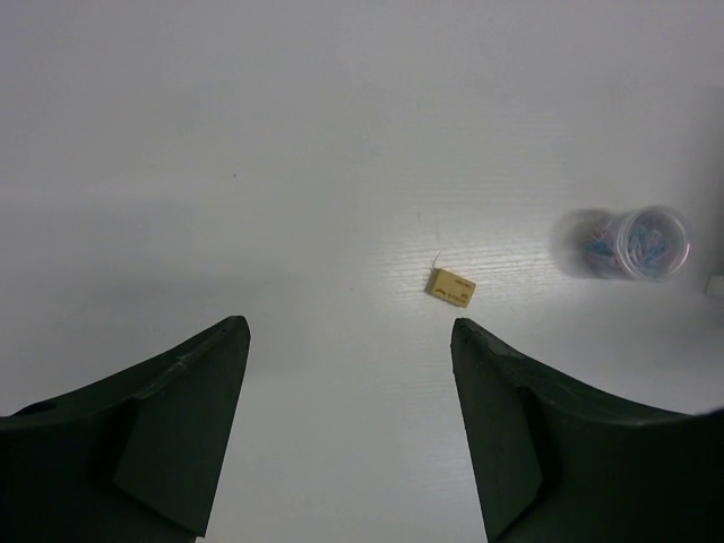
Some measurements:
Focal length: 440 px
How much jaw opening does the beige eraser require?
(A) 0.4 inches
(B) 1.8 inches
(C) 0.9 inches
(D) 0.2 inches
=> (C)
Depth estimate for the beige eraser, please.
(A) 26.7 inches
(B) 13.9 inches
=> (B)
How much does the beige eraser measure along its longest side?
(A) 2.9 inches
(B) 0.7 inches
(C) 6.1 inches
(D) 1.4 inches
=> (D)
